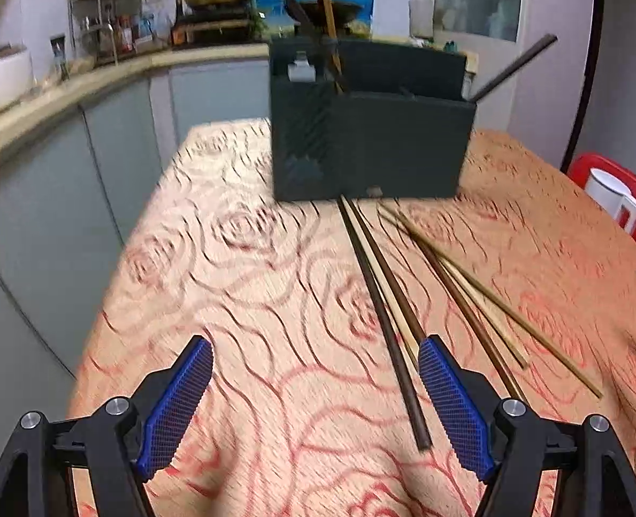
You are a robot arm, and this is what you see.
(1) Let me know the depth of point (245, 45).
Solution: Estimated at 93.3 centimetres.
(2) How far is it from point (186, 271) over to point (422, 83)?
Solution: It's about 29.4 centimetres.
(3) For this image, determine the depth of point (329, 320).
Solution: Maybe 21.9 centimetres.
